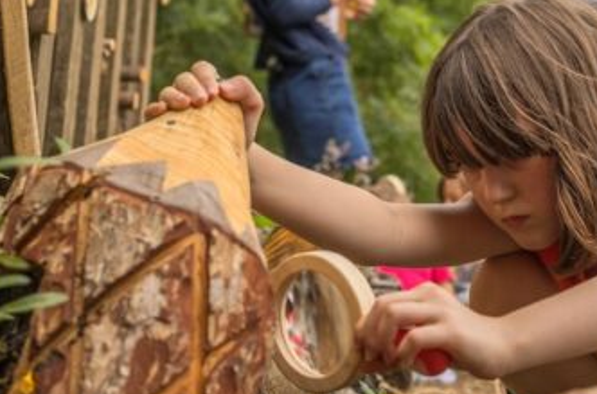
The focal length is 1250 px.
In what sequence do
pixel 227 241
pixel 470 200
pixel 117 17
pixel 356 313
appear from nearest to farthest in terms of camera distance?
pixel 227 241 → pixel 356 313 → pixel 470 200 → pixel 117 17

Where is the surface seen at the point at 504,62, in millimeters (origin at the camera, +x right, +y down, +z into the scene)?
(336, -220, 2035)

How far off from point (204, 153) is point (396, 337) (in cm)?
37

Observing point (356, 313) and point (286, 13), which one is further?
point (286, 13)

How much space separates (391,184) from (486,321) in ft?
10.7

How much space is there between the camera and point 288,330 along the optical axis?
2.24 meters

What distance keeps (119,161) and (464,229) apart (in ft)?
2.86

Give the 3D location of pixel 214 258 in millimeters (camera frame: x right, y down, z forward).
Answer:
(-100, 74, 1520)

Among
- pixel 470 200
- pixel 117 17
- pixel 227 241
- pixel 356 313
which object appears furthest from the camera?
pixel 117 17

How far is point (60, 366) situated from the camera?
1468 mm

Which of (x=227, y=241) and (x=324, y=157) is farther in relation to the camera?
(x=324, y=157)

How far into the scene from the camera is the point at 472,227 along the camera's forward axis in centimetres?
231

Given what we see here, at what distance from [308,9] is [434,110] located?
139 inches

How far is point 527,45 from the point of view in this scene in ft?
6.73

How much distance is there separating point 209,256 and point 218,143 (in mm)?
327

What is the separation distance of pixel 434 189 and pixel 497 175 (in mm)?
7095

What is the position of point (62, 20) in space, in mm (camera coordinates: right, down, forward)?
(-817, -610, 4429)

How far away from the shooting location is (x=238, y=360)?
5.00ft

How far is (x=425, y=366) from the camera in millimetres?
1774

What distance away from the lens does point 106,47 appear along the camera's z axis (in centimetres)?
527

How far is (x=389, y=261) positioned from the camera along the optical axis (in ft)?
7.60

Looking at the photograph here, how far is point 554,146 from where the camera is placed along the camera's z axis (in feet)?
6.56

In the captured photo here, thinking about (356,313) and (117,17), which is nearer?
(356,313)
